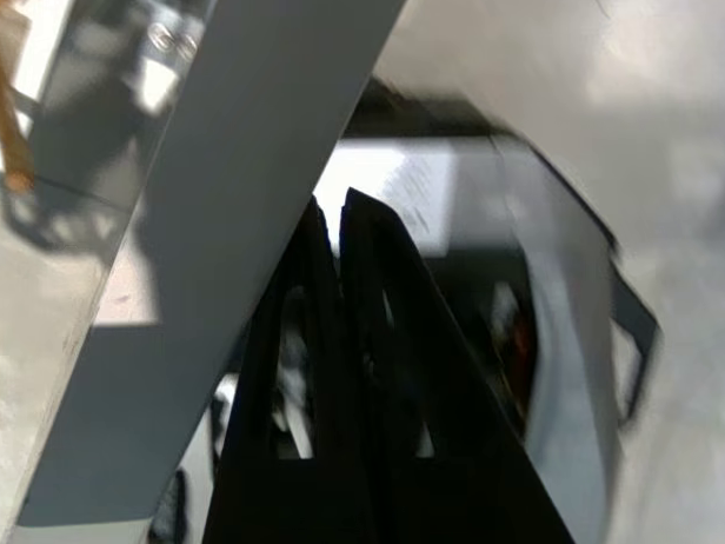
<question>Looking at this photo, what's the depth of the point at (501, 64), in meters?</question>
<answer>Approx. 0.894 m</answer>
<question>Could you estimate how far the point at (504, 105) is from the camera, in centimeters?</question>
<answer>Approx. 91.6 cm</answer>
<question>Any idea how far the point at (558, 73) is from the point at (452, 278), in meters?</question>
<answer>Approx. 0.322 m</answer>
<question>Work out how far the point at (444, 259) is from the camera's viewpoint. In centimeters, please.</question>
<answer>Approx. 72.8 cm</answer>
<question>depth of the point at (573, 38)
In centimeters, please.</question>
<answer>Approx. 89.3 cm</answer>
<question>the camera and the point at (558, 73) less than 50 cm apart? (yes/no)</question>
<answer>No</answer>
